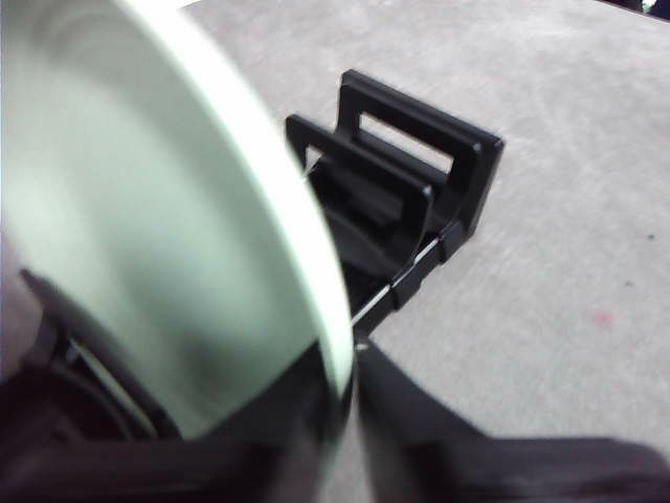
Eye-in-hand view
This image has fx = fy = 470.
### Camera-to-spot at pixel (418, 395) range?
I'd estimate 3.7 inches.

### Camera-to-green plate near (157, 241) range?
I'd estimate 6.2 inches.

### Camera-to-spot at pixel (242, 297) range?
I'd estimate 5.8 inches.

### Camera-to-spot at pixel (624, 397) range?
I'd estimate 10.0 inches.

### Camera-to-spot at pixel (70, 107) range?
I'd estimate 5.9 inches.

